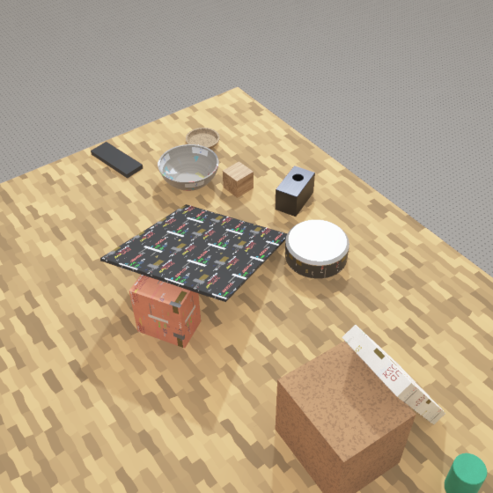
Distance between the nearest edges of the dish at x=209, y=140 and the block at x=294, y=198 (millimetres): 154 mm
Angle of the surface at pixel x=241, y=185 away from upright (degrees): 0 degrees
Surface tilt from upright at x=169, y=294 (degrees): 90 degrees
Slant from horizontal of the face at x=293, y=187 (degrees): 0 degrees
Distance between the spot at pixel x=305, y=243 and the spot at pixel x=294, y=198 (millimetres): 91 mm
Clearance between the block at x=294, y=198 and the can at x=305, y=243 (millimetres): 42 mm
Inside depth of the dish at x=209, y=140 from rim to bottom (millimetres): 7 mm
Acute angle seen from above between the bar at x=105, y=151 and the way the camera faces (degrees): 47 degrees
